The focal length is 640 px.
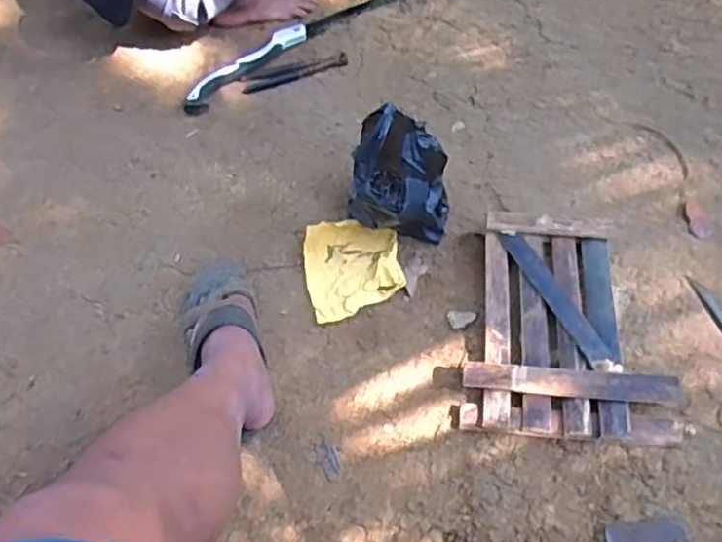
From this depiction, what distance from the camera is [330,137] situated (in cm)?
120.4

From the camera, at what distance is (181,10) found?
127.3cm

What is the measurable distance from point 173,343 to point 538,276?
55.3cm

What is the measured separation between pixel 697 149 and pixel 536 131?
0.953ft

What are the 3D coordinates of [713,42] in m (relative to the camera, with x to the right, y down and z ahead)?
(0.751, -0.486, 1.294)

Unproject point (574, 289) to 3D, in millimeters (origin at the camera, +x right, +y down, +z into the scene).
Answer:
(322, 27, 930)

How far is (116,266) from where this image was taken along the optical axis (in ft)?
3.503

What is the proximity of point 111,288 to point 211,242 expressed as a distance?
0.553ft

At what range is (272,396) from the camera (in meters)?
0.854

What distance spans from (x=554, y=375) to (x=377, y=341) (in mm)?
262

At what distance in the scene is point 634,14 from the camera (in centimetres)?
138.6

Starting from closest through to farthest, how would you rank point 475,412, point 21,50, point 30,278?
1. point 475,412
2. point 30,278
3. point 21,50

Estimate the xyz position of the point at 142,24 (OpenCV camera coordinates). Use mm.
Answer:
(-458, -522, 1409)

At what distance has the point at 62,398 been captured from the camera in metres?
0.941

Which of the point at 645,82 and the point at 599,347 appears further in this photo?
the point at 645,82

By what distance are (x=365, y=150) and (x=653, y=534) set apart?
630mm

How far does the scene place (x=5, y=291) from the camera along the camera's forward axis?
3.514ft

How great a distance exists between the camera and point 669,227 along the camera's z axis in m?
1.012

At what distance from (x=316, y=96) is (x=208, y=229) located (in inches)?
14.46

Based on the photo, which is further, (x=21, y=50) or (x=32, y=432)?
(x=21, y=50)

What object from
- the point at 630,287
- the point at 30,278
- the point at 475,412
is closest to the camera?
the point at 475,412

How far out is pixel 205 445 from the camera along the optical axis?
0.617 m

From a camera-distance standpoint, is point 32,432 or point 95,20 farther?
point 95,20
